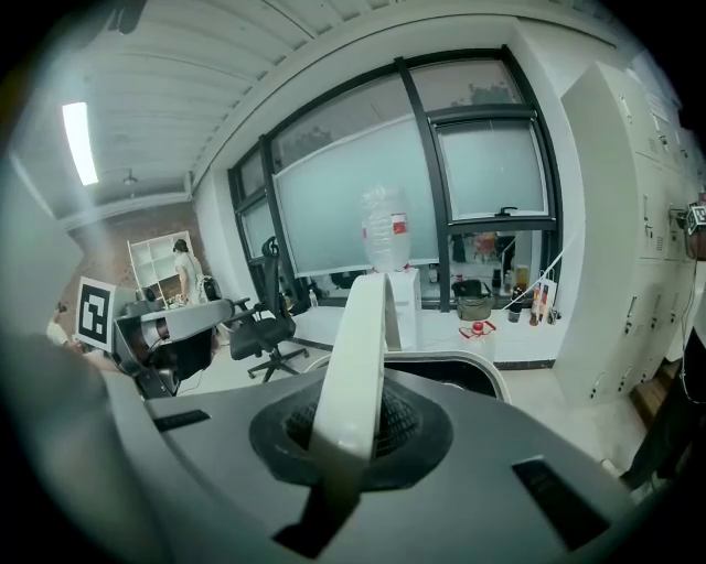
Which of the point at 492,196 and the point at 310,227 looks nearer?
the point at 492,196

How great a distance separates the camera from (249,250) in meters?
2.318

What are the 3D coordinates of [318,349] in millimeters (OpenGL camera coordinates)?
(-408, -742, -1746)

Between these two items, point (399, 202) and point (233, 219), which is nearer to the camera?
point (399, 202)

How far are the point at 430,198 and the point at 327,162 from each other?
1.022 metres

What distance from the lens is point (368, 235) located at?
844 millimetres

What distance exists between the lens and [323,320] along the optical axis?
165.2 centimetres

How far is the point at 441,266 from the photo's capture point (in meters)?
1.201

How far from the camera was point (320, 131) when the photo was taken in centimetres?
131.3

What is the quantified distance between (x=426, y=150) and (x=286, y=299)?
2105mm

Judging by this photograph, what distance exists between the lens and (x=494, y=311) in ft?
3.604

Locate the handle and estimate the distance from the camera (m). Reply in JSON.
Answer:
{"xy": [359, 365], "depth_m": 0.072}

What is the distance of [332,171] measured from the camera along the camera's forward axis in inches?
54.74

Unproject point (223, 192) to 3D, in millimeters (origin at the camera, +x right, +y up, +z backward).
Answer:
(-1990, 1373, -1944)

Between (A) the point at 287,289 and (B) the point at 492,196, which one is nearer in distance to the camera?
(B) the point at 492,196

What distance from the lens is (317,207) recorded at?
5.220 ft

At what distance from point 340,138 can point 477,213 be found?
1.354m

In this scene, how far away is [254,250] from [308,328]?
1529 millimetres
